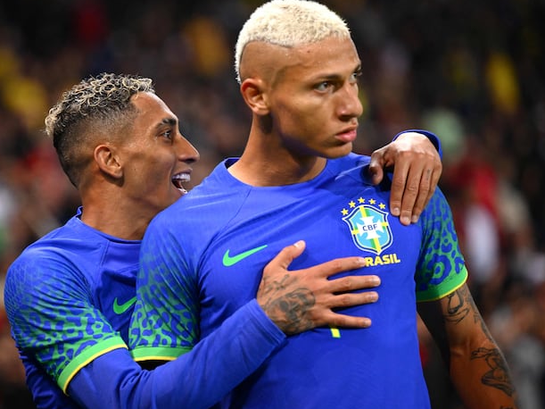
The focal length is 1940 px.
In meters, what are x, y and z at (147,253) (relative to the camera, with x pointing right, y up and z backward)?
(-0.36, -0.14, -5.60)

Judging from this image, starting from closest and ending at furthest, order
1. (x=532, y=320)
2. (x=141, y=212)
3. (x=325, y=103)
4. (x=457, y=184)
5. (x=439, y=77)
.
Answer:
(x=325, y=103) < (x=141, y=212) < (x=532, y=320) < (x=457, y=184) < (x=439, y=77)

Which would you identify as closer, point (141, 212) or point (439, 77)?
point (141, 212)

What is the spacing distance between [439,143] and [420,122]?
18.0 meters

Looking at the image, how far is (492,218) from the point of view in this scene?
20954 millimetres

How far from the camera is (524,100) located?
90.8 ft

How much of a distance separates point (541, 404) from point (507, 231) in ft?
19.2

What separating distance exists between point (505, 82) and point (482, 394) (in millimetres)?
21809

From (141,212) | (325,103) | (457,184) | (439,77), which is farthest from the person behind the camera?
(439,77)

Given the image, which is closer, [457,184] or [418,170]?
[418,170]

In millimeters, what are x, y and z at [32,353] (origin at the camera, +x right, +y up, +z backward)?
(-747, -462, -6032)

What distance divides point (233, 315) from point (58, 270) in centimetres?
92

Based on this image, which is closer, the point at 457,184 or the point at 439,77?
the point at 457,184

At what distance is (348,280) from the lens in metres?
5.36

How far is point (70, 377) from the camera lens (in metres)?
5.68

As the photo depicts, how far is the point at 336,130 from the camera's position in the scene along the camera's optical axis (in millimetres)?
5517

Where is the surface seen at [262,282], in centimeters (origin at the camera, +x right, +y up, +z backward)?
(-3, -22, -538)

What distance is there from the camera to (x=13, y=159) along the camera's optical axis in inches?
690

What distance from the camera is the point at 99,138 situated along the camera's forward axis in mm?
6649

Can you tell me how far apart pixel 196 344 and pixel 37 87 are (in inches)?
596

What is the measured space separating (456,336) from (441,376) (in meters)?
5.41

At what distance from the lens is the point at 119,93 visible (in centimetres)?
672

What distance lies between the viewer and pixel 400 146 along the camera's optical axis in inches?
235
